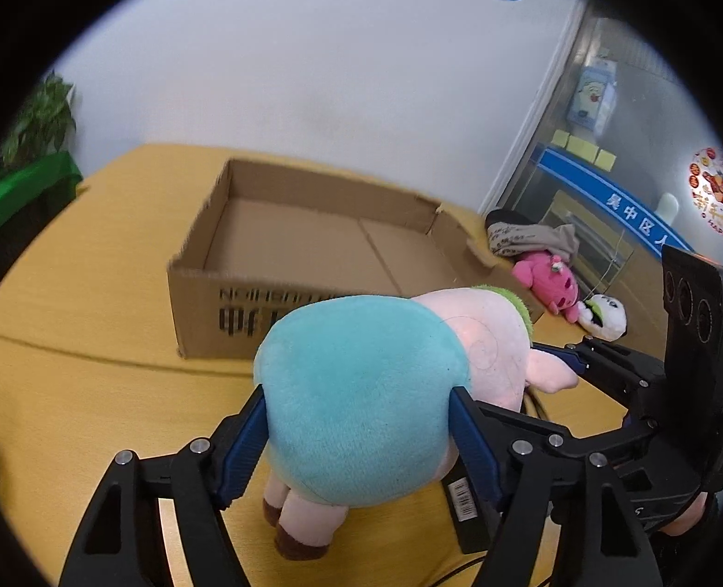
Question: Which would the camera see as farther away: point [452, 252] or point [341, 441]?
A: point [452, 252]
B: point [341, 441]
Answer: A

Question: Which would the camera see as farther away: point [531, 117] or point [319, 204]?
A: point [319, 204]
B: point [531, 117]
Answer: B

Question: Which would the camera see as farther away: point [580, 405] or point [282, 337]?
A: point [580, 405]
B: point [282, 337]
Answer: A

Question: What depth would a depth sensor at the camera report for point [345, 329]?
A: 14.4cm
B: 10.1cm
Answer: B

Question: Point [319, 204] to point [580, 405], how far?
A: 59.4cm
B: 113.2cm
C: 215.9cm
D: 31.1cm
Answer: A

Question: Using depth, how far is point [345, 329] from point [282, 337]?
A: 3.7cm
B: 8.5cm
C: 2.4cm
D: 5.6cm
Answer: C

